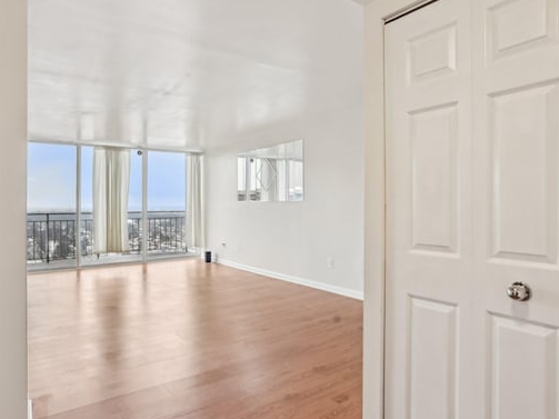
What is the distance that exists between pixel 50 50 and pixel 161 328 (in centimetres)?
257

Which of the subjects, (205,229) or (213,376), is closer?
(213,376)

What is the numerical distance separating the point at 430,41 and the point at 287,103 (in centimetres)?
300

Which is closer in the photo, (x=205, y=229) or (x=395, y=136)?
(x=395, y=136)

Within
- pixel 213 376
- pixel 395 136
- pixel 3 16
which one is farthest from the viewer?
pixel 213 376

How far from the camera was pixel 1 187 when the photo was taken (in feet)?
3.61

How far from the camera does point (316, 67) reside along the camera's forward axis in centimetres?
321

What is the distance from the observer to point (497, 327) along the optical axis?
4.31 feet

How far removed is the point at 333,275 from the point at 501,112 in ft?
12.7

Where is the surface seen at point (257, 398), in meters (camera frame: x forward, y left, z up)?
(2.17, 0.14, -1.16)

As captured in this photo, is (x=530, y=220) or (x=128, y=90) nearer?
(x=530, y=220)

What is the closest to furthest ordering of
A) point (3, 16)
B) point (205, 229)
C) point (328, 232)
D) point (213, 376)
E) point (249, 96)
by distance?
point (3, 16) → point (213, 376) → point (249, 96) → point (328, 232) → point (205, 229)

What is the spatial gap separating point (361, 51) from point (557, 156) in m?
2.07

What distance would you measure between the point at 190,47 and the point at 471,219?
2301mm

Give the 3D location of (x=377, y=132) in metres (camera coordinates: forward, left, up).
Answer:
(1.69, -0.45, 0.35)

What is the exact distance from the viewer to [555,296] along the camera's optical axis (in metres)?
1.18

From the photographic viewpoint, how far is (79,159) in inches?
258

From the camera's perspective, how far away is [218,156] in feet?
24.1

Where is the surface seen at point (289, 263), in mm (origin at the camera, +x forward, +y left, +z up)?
(5705, -147, -872)

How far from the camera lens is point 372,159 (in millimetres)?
1709

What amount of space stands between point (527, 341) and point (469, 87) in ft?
2.99

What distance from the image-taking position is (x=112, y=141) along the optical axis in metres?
6.60

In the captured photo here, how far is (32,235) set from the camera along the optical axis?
6492 millimetres
